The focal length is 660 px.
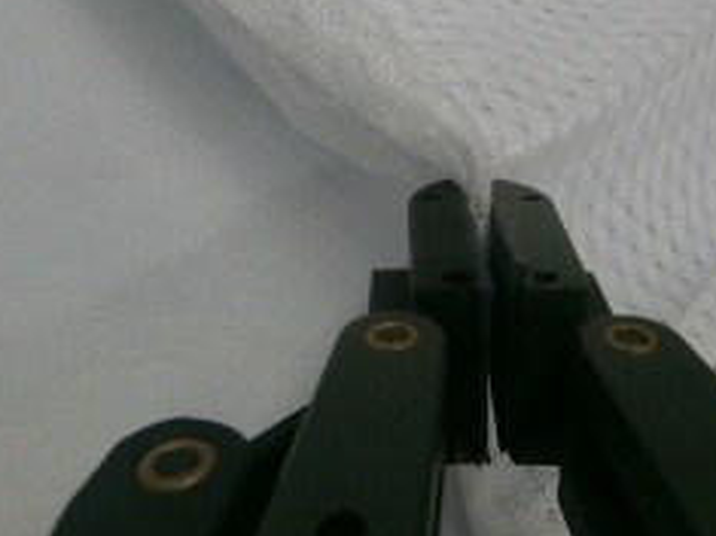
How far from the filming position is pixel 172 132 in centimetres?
14.3

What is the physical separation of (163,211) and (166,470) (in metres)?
0.09

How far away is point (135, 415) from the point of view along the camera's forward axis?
0.12 meters

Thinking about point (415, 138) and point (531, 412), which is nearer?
point (531, 412)

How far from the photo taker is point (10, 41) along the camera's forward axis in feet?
0.45

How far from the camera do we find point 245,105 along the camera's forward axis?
0.15 meters

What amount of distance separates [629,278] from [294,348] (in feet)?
0.25

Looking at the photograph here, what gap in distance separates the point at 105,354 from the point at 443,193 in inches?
2.75

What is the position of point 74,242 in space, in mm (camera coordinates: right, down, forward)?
(-53, -5, 132)

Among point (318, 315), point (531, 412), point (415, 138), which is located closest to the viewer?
point (531, 412)

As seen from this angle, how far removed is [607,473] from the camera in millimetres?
69

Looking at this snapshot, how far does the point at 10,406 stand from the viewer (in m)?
0.12

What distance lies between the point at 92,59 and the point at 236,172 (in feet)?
0.12

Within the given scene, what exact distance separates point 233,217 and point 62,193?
32mm

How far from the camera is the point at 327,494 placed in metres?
0.05

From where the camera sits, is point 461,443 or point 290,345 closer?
point 461,443

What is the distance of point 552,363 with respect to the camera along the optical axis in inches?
3.13

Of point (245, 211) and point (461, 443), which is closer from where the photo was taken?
point (461, 443)

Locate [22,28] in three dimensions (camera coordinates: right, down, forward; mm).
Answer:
(-67, -48, 139)

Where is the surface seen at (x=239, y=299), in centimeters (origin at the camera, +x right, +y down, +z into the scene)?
(-2.3, 0.6, 13.6)

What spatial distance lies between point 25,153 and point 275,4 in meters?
0.06

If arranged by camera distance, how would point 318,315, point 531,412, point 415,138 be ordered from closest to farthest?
1. point 531,412
2. point 415,138
3. point 318,315

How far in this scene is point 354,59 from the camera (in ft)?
0.37
